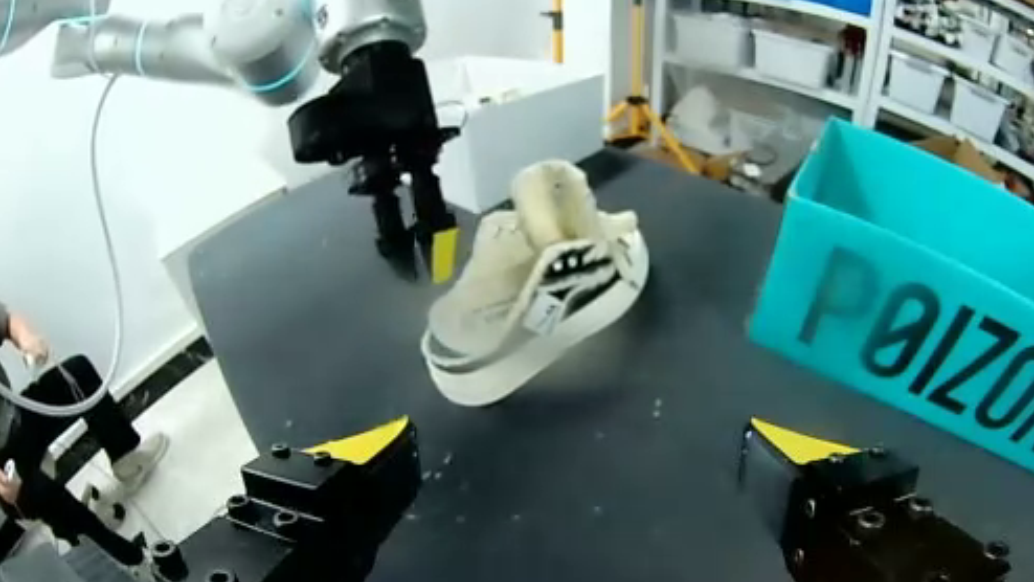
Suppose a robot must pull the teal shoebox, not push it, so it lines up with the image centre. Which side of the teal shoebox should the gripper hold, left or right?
left

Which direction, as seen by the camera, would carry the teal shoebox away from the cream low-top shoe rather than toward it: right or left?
right

